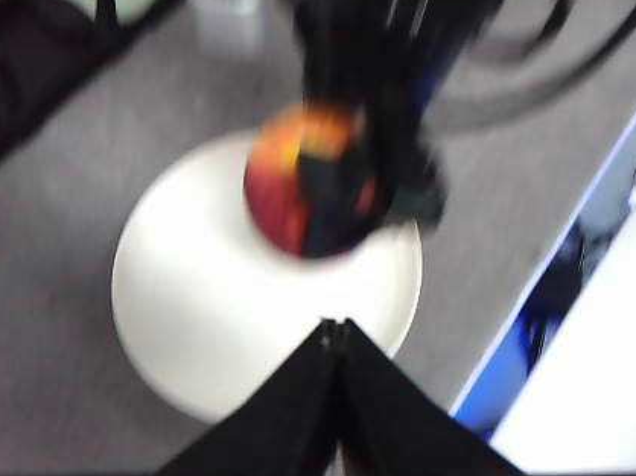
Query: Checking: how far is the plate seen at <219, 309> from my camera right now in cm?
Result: 45.9
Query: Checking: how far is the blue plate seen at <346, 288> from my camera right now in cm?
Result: not in view
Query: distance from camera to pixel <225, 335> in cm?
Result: 45.1
